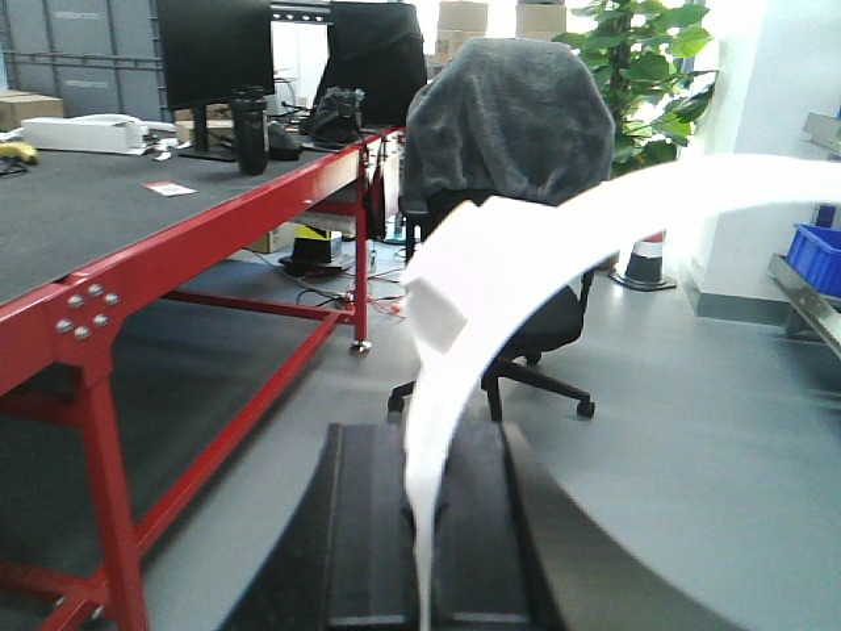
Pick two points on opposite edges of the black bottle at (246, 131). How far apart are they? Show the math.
Real size ≈ 7.6 cm
Edges: (234, 132), (266, 130)
Apparent size = √((266 - 234)² + (132 - 130)²) = 32 px
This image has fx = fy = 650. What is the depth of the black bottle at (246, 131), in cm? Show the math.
Depth = focal length · real size / apparent size = 650 · 7.6 / 32 = 154.4 cm
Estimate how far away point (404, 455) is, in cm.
9.5
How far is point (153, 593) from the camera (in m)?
1.429
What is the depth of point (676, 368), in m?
2.585
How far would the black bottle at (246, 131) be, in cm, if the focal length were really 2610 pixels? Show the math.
Depth = focal length · real size / apparent size = 2610 · 7.6 / 32 = 619.9 cm
